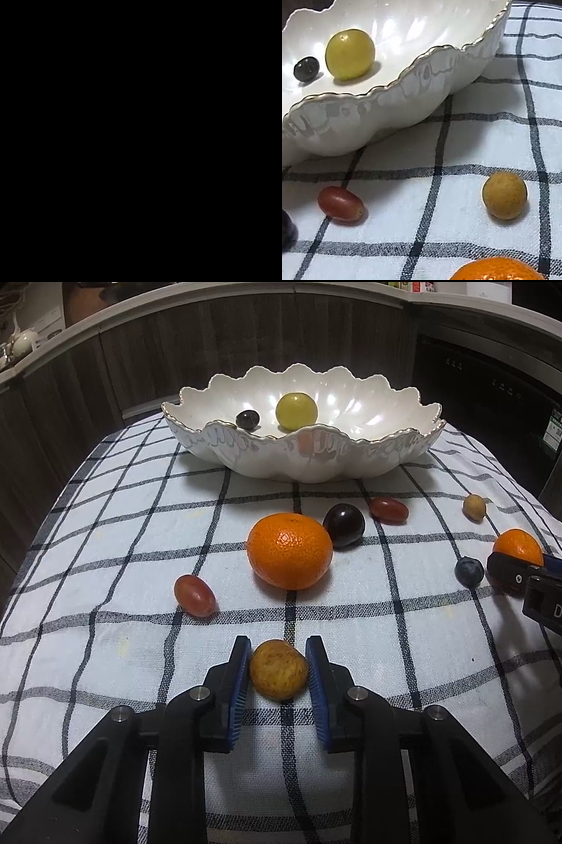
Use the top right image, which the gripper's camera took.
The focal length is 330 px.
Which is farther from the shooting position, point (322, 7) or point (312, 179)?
point (322, 7)

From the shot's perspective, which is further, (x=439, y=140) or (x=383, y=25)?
(x=383, y=25)

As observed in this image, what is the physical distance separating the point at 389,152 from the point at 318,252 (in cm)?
7.9

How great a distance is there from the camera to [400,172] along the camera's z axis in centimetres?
19.6

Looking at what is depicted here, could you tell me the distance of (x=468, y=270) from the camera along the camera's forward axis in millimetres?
101

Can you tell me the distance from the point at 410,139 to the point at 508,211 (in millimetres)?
95

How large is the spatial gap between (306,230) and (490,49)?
0.497 feet

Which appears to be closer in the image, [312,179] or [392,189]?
[392,189]

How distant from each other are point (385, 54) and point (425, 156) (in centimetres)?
16.8

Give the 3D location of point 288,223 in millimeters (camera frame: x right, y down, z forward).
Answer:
(-76, 42, 170)

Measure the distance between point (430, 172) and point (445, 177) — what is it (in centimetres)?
1.1

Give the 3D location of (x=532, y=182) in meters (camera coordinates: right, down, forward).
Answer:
(0.058, 0.021, 0.164)

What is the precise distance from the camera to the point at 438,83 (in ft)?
0.571

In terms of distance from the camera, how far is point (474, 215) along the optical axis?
0.157 m

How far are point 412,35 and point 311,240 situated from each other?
24.0 cm

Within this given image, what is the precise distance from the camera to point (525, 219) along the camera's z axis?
14.7 cm

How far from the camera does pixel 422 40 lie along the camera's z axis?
1.070ft

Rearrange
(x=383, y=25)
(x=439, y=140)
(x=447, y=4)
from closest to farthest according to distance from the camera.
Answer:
(x=439, y=140), (x=447, y=4), (x=383, y=25)

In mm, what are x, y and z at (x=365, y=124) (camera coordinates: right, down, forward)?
(-30, -9, 173)

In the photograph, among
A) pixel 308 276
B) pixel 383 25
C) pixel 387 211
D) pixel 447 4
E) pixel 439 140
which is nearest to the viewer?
pixel 308 276

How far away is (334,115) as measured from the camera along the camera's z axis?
156 millimetres

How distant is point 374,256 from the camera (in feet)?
0.498

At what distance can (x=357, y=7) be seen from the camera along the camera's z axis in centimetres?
36.5
